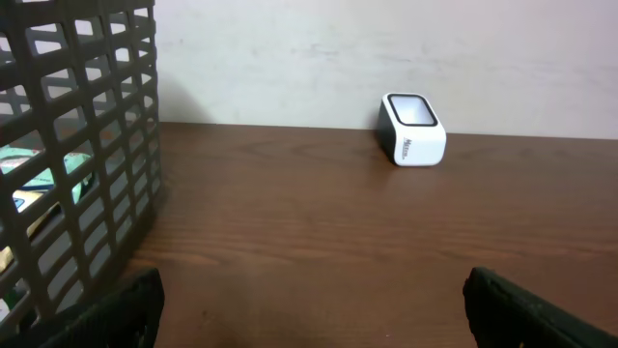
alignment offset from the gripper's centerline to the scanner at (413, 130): 16.0 cm right, 8.2 cm down
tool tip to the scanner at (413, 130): 44.2 cm
